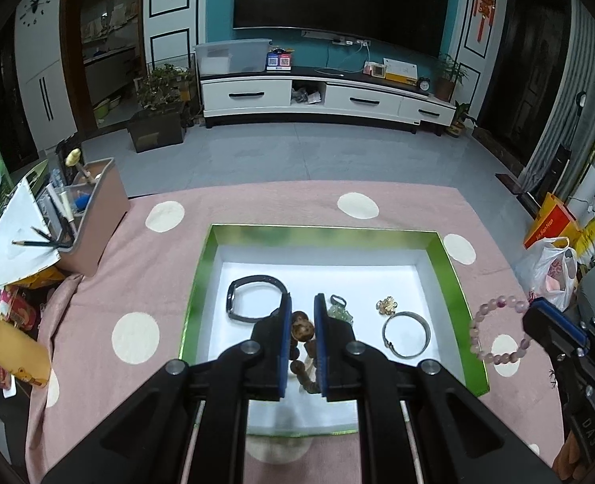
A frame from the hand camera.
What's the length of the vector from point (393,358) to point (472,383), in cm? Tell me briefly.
Estimated: 9.9 cm.

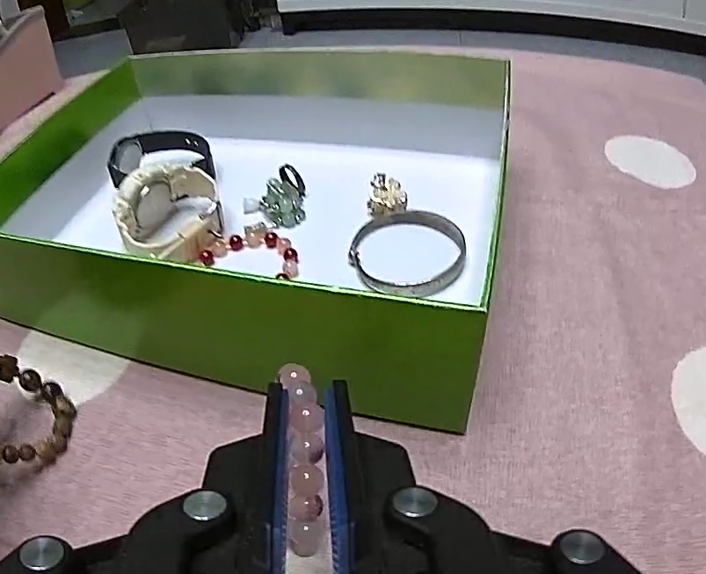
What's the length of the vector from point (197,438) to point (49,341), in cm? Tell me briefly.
Estimated: 11.1 cm.

